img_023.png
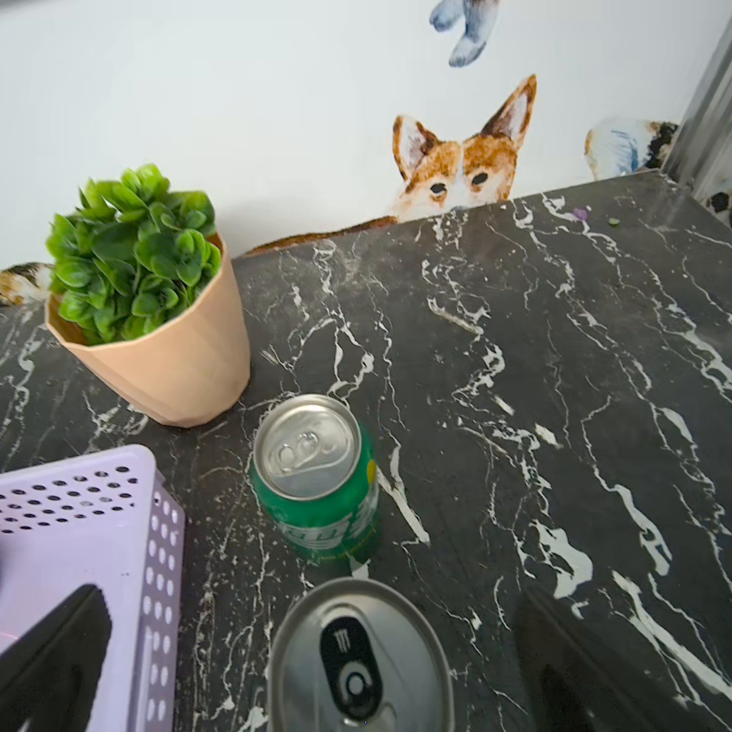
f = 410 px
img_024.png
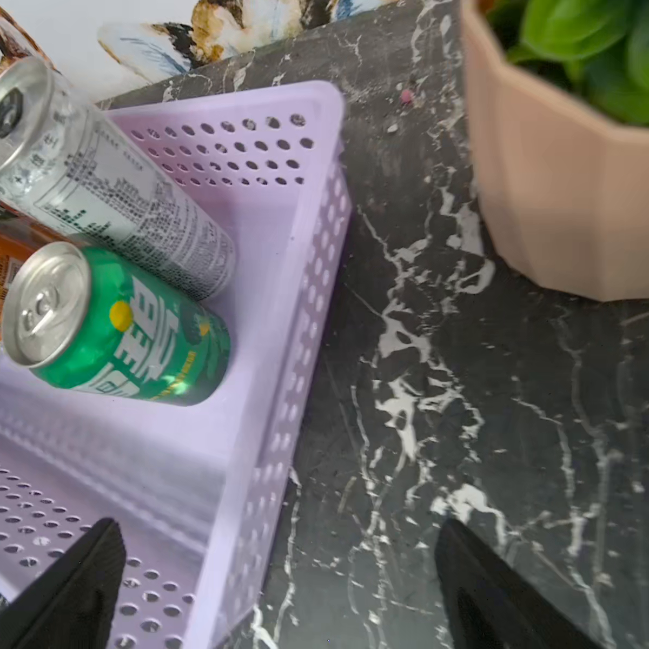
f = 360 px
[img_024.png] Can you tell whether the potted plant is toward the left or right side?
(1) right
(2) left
(1)
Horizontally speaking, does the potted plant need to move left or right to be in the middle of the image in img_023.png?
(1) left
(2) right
(2)
